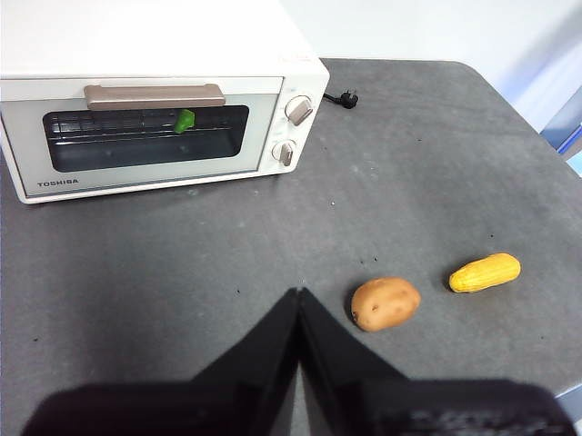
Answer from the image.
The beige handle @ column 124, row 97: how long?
~13.0 cm
